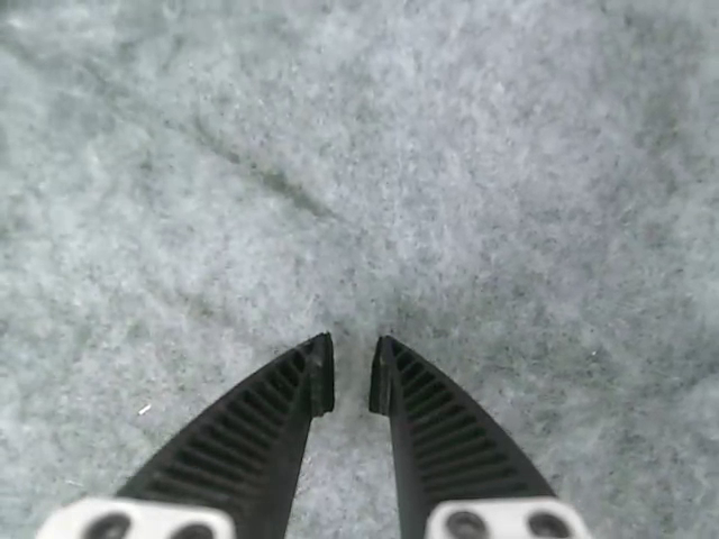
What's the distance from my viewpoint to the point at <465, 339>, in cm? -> around 13 centimetres
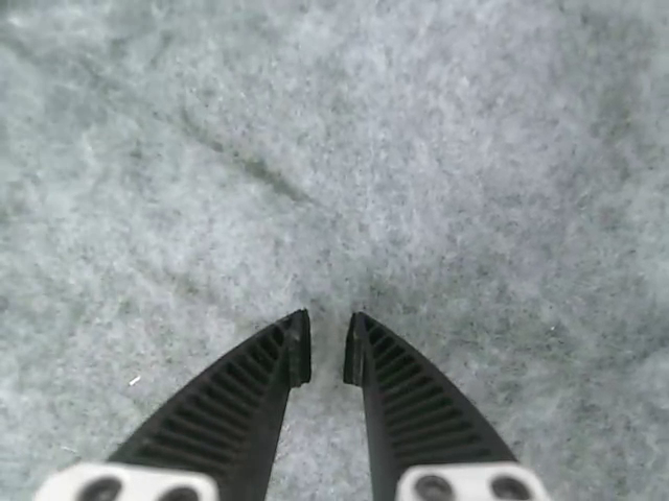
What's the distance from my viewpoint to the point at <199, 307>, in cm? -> around 13 centimetres
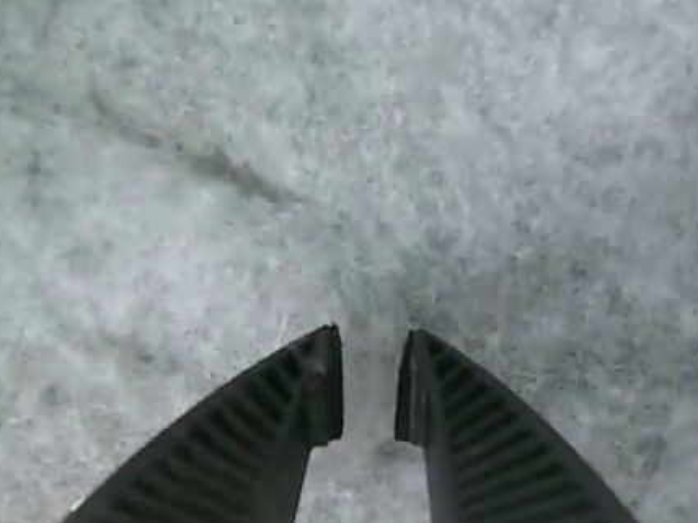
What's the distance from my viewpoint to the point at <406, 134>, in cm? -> around 13 centimetres
